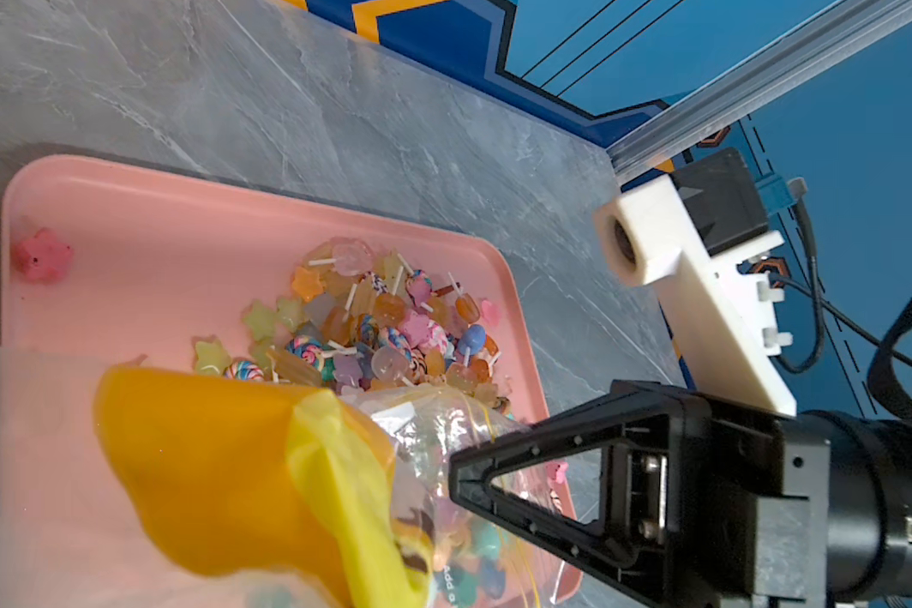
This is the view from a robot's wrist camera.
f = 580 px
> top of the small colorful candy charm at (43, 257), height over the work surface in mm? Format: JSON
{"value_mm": 17}
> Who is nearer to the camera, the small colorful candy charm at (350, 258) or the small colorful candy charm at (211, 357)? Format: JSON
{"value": "small colorful candy charm at (211, 357)"}
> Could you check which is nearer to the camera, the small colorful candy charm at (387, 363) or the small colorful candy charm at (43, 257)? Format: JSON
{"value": "small colorful candy charm at (43, 257)"}
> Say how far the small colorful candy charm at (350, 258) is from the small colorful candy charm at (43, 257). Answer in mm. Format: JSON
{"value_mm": 185}
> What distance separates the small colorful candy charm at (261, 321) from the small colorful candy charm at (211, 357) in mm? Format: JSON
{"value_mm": 39}
